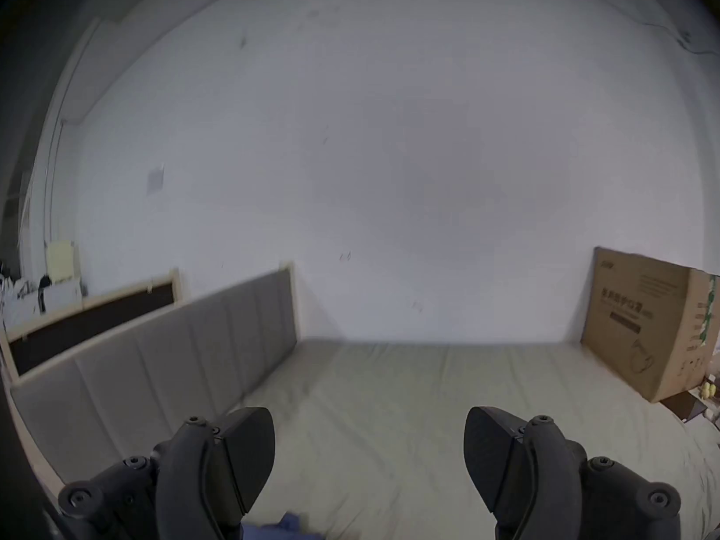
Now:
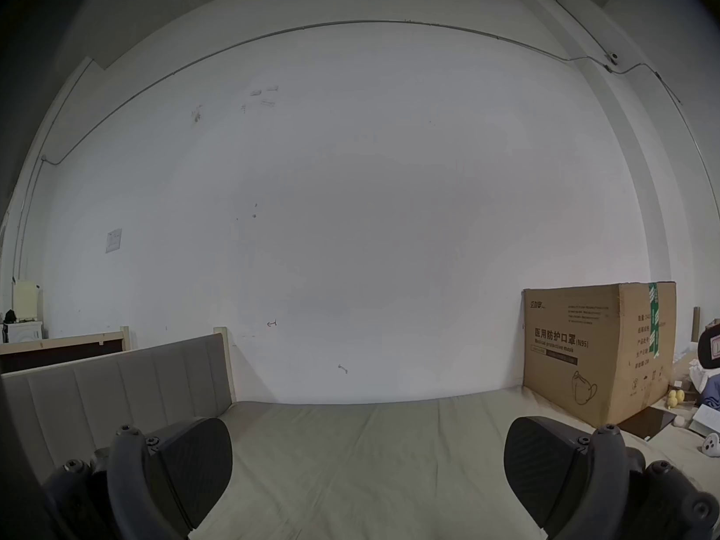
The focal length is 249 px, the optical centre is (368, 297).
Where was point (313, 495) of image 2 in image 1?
[411, 444]
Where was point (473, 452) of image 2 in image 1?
[549, 404]
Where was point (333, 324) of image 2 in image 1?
[412, 261]
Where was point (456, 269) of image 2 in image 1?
[538, 216]
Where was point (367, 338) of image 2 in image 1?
[445, 278]
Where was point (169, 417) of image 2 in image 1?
[241, 365]
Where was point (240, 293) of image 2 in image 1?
[309, 225]
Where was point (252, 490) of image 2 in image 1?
[347, 442]
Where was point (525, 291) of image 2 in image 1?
[597, 249]
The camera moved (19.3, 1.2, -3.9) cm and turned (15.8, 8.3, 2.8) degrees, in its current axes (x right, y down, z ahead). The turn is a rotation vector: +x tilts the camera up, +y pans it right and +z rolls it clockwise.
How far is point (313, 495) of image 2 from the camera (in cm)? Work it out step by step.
In image 1: (411, 444)
Lens distortion: too large to triangulate
Estimated depth: about 48.0 cm
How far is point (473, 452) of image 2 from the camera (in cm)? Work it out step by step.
In image 1: (549, 404)
Lens distortion: too large to triangulate
Estimated depth: about 61.4 cm
